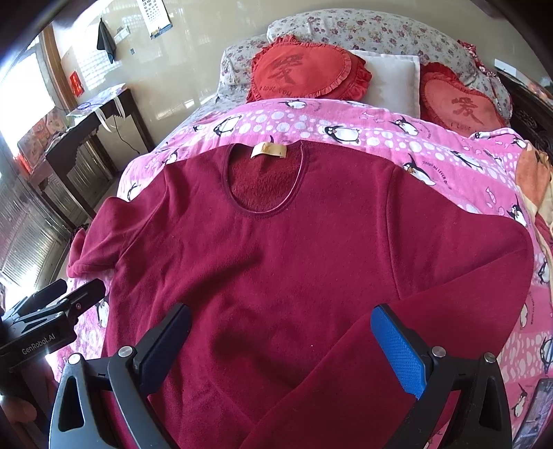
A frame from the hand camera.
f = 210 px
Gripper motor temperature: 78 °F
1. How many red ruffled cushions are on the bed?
There are two red ruffled cushions on the bed.
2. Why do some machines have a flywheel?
A flywheel stores rotational energy and helps keep the machine's speed steady.
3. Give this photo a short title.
Maroon sweatshirt on a bed
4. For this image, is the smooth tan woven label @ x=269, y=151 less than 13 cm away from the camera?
No
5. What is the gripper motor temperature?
78 °F
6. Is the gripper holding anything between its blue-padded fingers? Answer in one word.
Unclear
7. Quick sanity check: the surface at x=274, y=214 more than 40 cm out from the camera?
No
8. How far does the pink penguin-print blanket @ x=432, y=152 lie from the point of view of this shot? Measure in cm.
21.1
